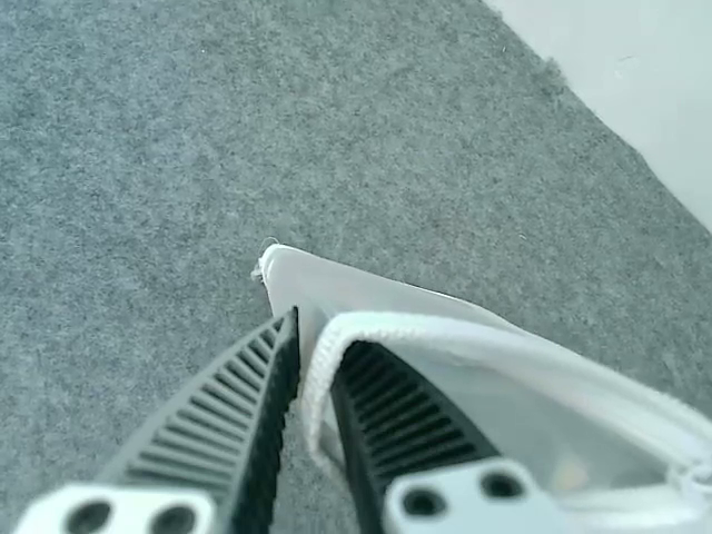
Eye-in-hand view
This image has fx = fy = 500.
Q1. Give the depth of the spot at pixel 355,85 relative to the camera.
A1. 39.6 cm.

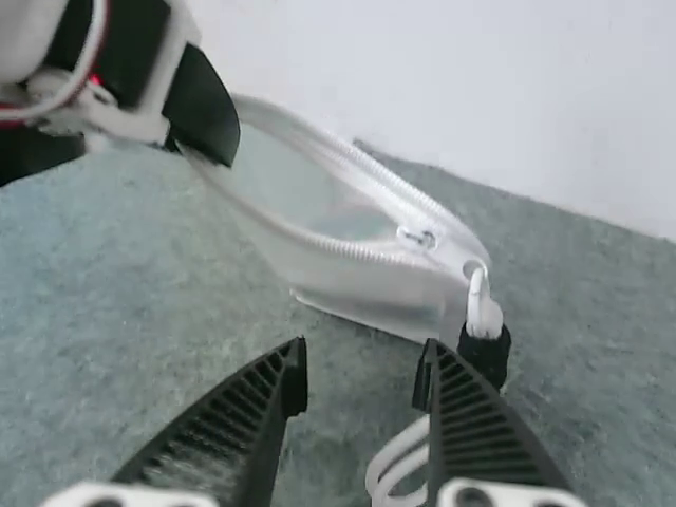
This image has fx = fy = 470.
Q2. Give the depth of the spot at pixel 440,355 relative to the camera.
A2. 11.6 cm.

